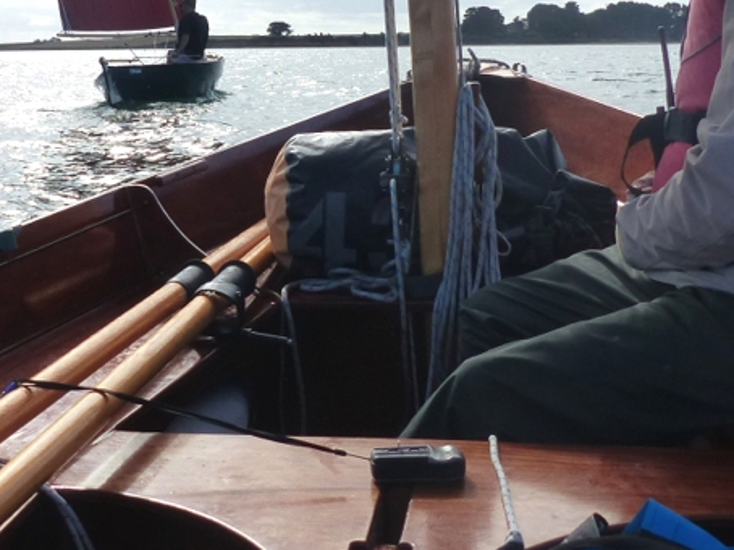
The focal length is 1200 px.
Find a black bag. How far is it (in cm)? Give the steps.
Location: (356, 204)
Endpoints: (264, 198), (618, 204)
Apparent span = sqrt((618 - 264)^2 + (204 - 198)^2) = 354 px
Real span: about 65.5 cm
Depth = focal length * real span / apparent span = 1200 * 65.5 / 354 = 222.0 cm
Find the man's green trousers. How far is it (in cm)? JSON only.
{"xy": [631, 361], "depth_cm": 149.9}
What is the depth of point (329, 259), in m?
2.18
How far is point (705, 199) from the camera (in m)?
1.41
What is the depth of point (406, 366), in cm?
207.1
